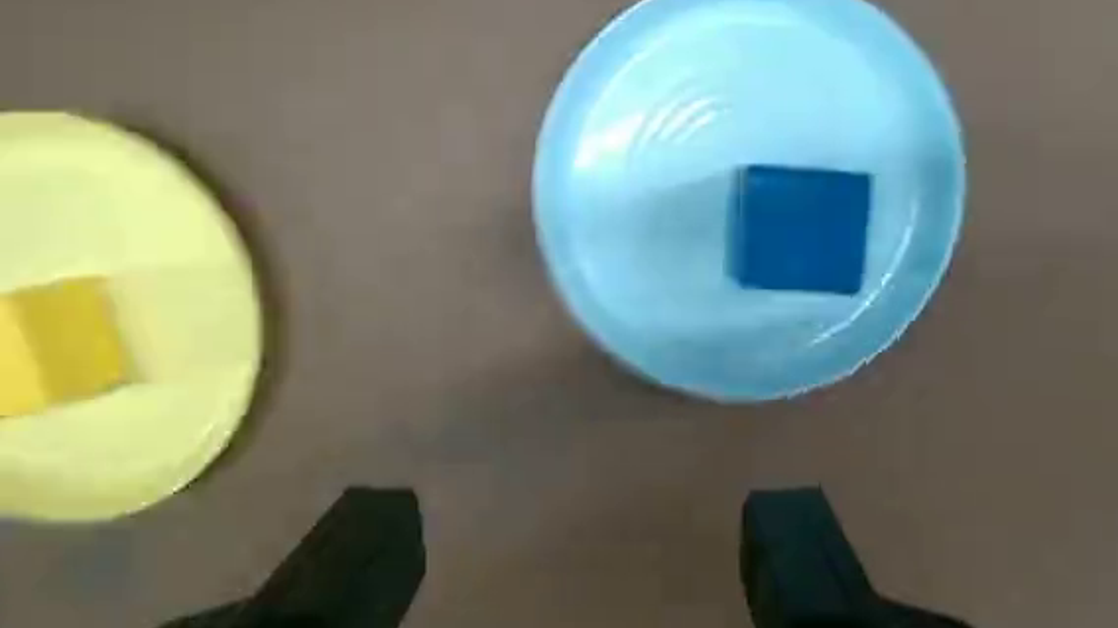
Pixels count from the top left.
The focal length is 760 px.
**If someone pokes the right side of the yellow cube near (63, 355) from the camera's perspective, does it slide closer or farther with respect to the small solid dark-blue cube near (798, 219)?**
farther

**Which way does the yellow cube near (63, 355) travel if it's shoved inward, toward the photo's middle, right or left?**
right

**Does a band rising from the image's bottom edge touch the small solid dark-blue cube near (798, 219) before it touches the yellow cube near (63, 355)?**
no

